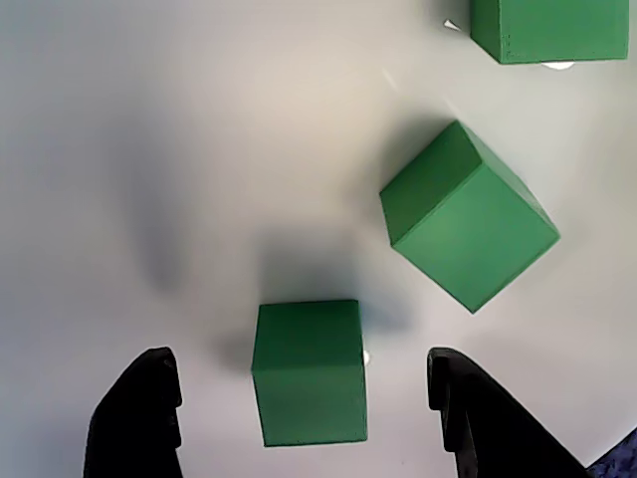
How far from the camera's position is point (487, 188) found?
84 millimetres

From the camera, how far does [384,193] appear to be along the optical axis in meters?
0.106

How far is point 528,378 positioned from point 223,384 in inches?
3.11

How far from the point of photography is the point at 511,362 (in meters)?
0.132

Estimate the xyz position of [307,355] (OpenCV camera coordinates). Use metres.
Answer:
(-0.010, 0.023, 0.102)

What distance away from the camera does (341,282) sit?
118 millimetres

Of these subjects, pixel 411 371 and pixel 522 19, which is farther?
pixel 411 371

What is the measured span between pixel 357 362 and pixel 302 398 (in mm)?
13

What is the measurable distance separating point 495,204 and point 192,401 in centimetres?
9.4

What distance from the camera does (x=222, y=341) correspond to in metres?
0.123

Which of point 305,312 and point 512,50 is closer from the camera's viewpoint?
point 512,50

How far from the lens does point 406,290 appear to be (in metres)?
0.120

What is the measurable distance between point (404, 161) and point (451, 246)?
2.5 cm

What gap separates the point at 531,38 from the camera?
0.076 metres

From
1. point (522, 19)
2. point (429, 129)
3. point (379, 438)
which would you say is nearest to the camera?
point (522, 19)

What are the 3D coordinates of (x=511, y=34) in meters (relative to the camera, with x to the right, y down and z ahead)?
(0.023, -0.031, 0.076)

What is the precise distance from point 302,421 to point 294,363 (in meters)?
0.012

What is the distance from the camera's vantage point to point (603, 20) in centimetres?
7.4

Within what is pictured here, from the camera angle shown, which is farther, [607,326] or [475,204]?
[607,326]

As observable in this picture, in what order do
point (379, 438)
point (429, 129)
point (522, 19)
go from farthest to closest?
point (379, 438)
point (429, 129)
point (522, 19)

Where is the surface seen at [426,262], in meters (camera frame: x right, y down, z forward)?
(0.011, 0.004, 0.088)

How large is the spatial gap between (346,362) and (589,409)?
88 mm

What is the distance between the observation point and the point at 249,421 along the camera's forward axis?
0.449ft
